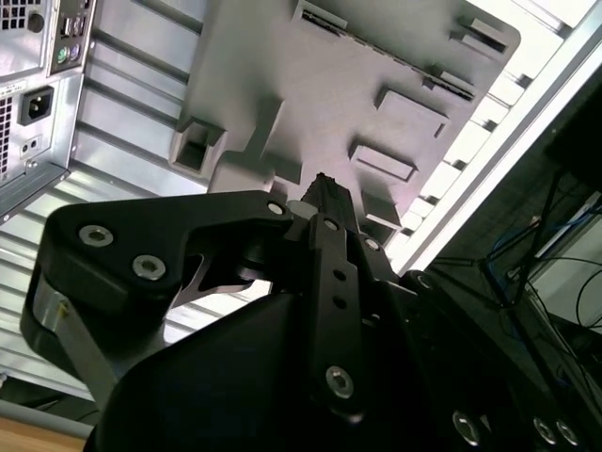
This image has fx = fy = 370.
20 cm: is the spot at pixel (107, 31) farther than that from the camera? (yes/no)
Yes.
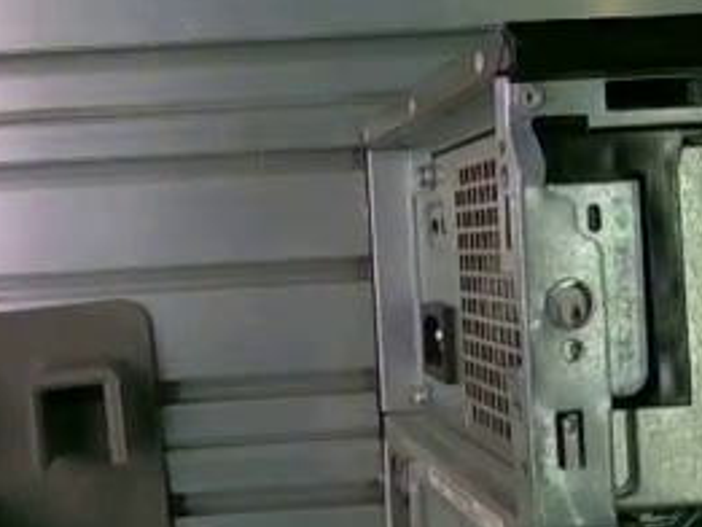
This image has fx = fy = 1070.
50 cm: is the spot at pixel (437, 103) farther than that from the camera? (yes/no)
No.
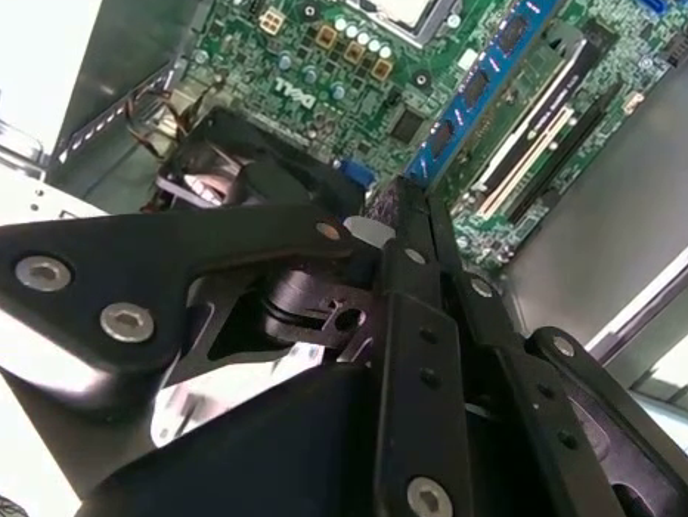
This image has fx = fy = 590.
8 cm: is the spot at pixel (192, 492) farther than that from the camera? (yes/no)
No.
